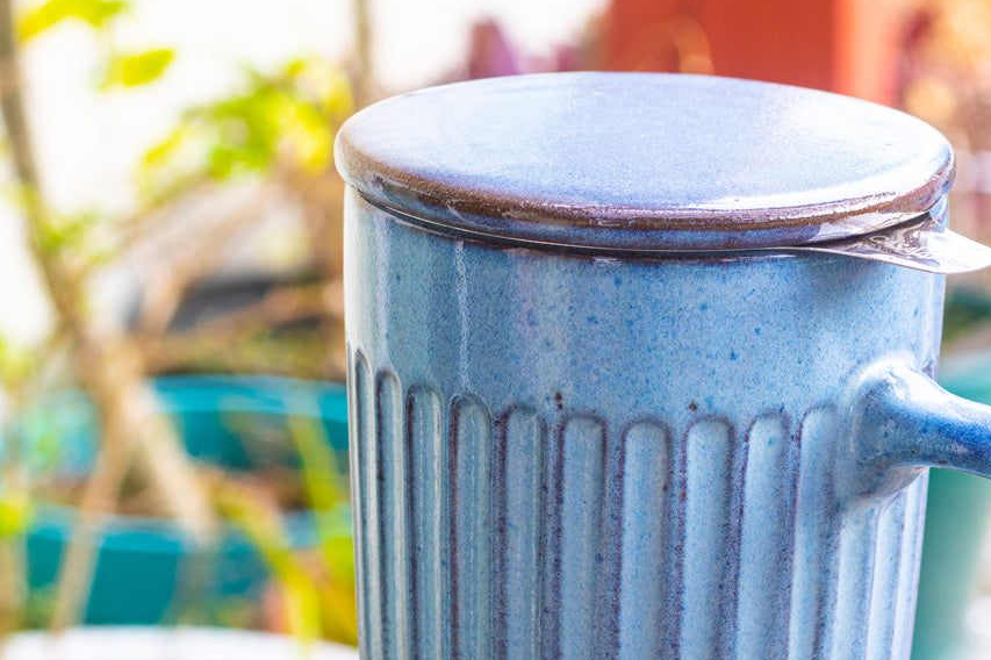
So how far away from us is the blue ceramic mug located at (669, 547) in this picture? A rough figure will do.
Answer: 363 millimeters
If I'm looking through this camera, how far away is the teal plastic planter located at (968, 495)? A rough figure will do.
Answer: 887 millimeters
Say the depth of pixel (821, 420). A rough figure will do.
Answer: 363 millimeters
